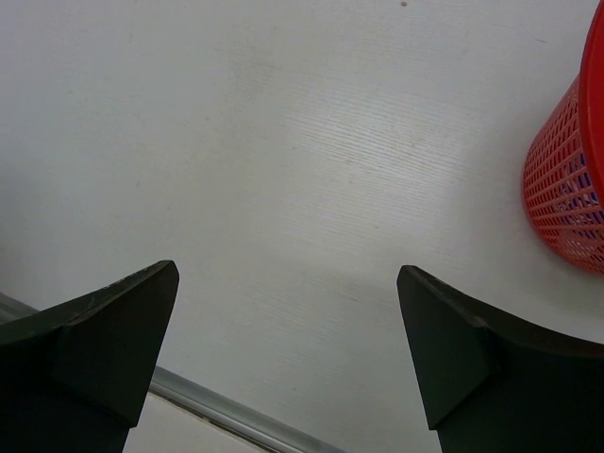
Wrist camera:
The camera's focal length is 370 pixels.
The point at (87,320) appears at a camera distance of 0.087 metres.
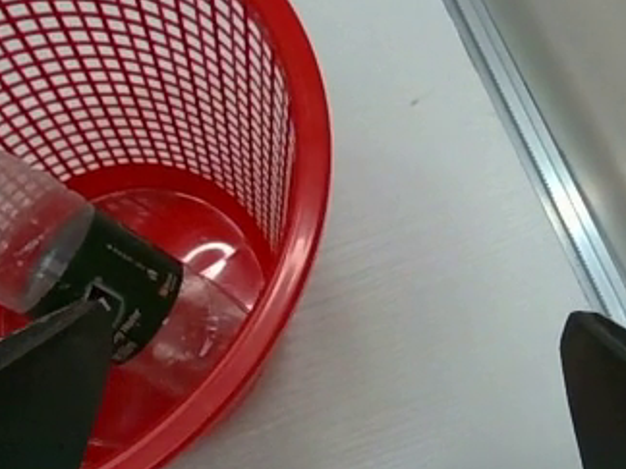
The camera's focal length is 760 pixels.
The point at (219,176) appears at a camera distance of 0.461 metres.
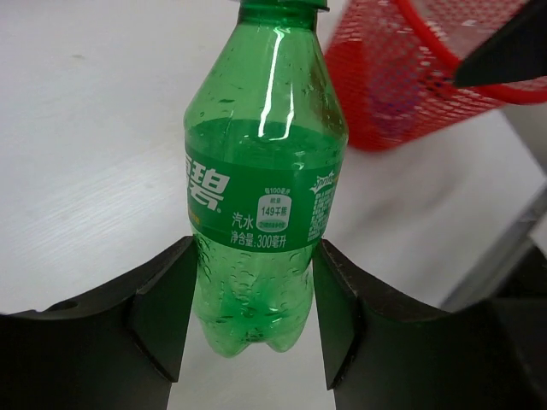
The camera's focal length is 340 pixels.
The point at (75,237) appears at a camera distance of 0.347 metres.
